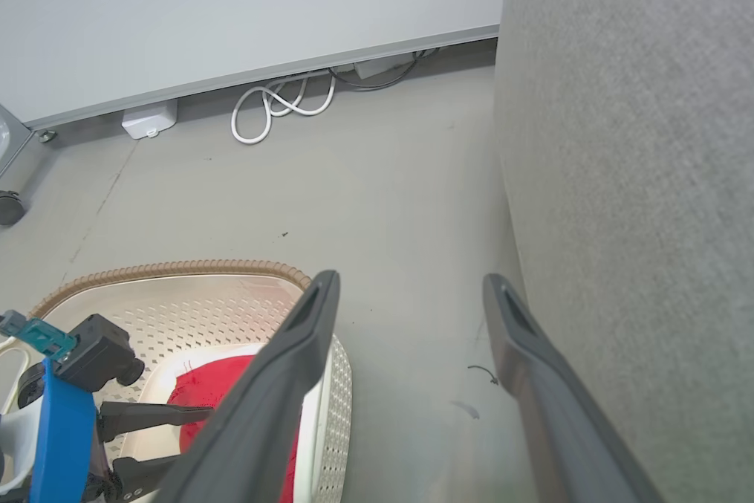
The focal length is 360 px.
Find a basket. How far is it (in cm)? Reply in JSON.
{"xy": [179, 269], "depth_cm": 30.6}
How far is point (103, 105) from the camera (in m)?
0.637
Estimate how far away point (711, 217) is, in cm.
9.8
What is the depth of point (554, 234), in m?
0.204
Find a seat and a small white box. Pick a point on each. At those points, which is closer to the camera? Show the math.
Seat: pixel (684, 224), depth: about 10.6 cm
Small white box: pixel (150, 119), depth: about 67.6 cm
Depths: 10.6 < 67.6
Closer: seat
